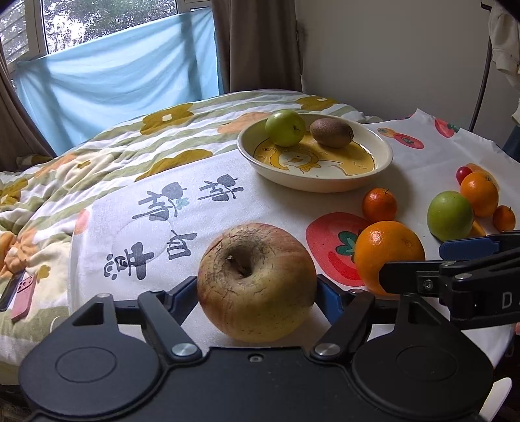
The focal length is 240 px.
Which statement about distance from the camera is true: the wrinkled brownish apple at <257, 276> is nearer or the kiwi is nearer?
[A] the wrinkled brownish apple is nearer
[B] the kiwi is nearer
[A]
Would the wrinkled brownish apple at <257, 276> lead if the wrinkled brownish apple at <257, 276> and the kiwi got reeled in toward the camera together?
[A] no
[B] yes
[B]
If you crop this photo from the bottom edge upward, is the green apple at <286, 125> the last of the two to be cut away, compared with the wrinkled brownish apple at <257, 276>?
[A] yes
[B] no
[A]
